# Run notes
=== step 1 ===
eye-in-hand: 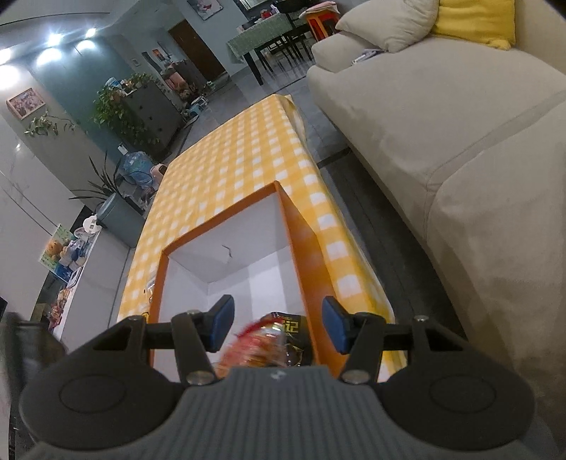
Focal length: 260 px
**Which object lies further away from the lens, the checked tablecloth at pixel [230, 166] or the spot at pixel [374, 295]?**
the checked tablecloth at pixel [230, 166]

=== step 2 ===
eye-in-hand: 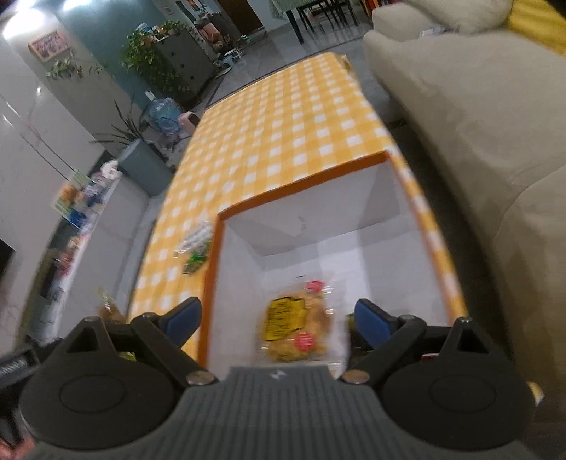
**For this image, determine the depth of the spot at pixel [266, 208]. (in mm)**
319 mm

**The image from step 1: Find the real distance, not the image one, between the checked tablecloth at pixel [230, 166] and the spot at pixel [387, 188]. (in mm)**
438 mm

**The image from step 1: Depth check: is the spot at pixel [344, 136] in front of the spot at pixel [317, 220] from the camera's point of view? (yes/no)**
no

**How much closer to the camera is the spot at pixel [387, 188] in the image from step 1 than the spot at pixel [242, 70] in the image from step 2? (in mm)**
2298 mm

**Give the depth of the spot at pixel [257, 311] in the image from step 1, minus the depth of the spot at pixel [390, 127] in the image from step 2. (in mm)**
-696 mm

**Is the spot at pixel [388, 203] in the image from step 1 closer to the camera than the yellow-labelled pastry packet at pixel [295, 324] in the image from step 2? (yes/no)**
no

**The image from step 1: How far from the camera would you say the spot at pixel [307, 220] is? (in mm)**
435 mm

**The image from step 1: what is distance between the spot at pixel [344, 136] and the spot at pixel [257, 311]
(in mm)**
774 mm

